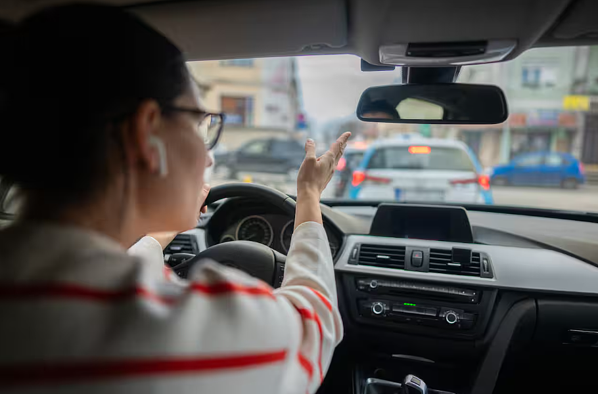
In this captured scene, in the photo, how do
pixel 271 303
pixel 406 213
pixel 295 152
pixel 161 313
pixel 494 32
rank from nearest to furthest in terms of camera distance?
pixel 161 313 < pixel 271 303 < pixel 494 32 < pixel 406 213 < pixel 295 152

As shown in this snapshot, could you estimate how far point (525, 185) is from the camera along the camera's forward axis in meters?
6.68

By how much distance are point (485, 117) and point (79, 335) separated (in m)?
2.36

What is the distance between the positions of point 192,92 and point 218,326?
1.87 ft

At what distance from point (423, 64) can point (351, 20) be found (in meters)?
0.49

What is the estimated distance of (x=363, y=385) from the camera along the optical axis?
2809 mm

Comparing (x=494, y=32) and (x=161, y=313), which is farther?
(x=494, y=32)

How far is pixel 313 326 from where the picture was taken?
100 centimetres

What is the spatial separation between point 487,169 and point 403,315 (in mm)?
6223

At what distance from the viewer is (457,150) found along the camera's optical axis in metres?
5.24

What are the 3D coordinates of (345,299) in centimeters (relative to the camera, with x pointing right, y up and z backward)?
(30, -65, -273)

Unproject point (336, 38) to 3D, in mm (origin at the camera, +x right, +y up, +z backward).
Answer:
(189, 807, -2207)

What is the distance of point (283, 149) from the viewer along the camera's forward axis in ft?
39.1

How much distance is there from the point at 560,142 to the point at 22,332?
1846 centimetres

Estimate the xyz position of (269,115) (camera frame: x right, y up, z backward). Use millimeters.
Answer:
(-1571, 4298, -22797)

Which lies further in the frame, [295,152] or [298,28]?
[295,152]

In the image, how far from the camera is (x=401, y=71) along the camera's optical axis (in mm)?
2475

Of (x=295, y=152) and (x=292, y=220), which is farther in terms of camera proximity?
(x=295, y=152)

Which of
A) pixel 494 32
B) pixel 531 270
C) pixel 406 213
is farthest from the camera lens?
pixel 406 213

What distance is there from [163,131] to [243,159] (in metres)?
10.3

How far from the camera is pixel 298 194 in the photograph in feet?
4.66

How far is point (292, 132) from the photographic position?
2175 cm

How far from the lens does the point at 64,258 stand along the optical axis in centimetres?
73
